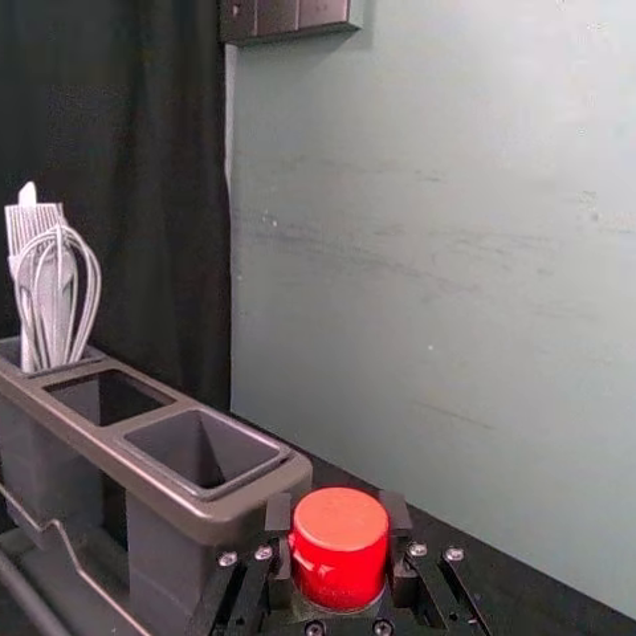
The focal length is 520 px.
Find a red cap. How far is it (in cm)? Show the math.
Position in the image: (341, 545)
Edges: (290, 549), (388, 549)
Size in pixels = 388 - 290 = 98 px
Physical size ~ 2.6 cm
Distance from the camera = focal length * physical size / size in pixels = 520 * 2.6 / 98 = 13.8 cm
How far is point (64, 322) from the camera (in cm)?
32.3
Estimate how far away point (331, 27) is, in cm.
73.4
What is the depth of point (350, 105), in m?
0.766
